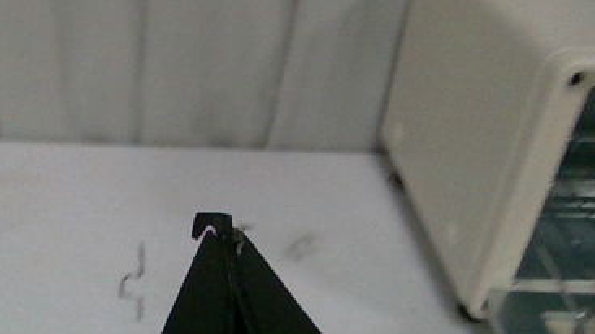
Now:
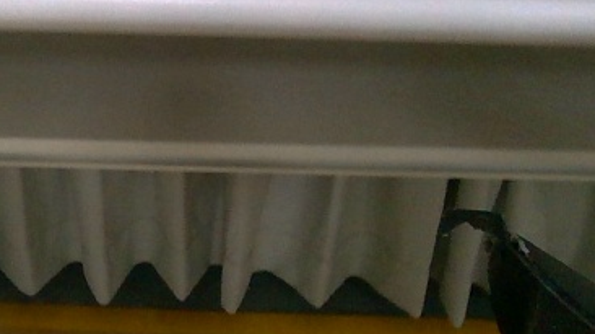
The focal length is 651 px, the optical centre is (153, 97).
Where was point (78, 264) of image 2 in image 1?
hidden
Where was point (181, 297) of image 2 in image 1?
hidden
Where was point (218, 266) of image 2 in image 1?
hidden
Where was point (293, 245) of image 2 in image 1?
hidden
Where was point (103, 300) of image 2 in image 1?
hidden
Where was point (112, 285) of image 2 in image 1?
hidden
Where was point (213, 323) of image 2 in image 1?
out of view
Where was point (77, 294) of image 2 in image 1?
hidden
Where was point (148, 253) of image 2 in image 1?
hidden
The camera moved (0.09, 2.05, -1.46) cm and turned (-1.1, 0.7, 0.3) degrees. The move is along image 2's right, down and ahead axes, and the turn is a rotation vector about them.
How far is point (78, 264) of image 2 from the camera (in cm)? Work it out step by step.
Same point in image 1: hidden, so can't triangulate
Depth ≈ 95.4 cm
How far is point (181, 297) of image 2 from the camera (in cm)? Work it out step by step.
Same point in image 1: hidden, so can't triangulate
Depth ≈ 93.5 cm
